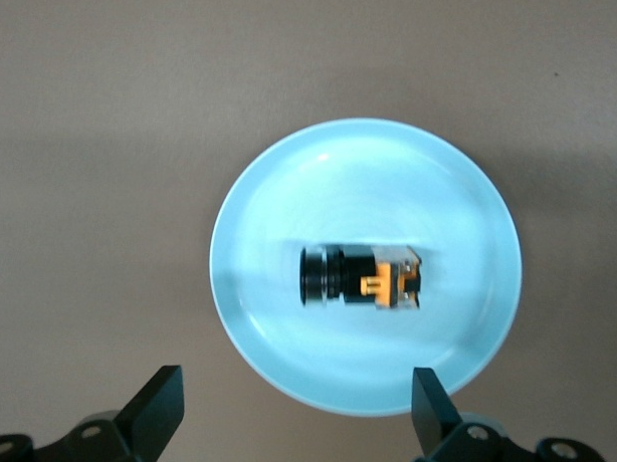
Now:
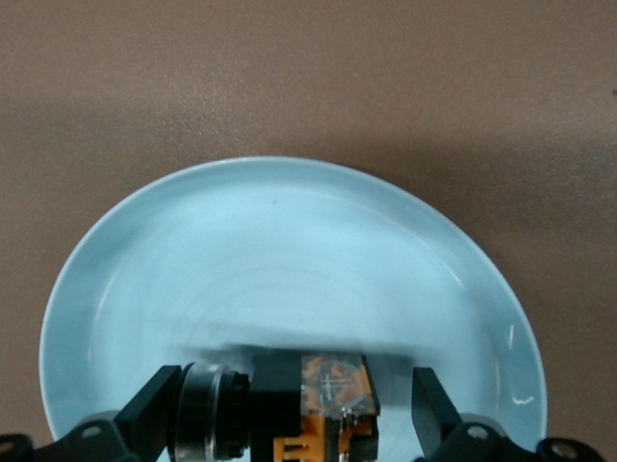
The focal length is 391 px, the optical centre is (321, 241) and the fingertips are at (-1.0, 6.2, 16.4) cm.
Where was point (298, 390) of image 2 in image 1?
[373, 255]
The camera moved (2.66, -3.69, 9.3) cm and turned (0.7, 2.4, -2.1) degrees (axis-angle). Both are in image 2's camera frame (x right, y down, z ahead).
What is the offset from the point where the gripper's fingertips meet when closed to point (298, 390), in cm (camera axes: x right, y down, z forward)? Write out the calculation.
In image 1: (373, 255)
Lens distortion: small
Corrected for the turn = (373, 255) rotated by (-0.7, -2.4, 2.1) degrees = (356, 261)
Shift in y = 261 - 390 = -129 px
Pixels from centre = 261 - 241 = 20 px
Depth = (focal length · move down - pixels from centre · move ahead) / shift = (391 · (-3.69) - 20 · 9.3) / (-129) = (-1442.79 - 186) / (-129) = -1628.79 / (-129) = 12.6 cm
Right of the camera = (x - centre x) · depth / focal length = (298 - 321) · 12.6 / 391 = -0.7 cm
Down from the camera = (y - centre y) · depth / focal length = (390 - 241) · 12.6 / 391 = 4.8 cm
Offset = (right, down, depth) - fingertips = (-0.7, 4.8, 12.6) - (-1.0, 6.2, 16.4) = (0.3, -1.4, -3.8) cm
Between the fingers? maybe
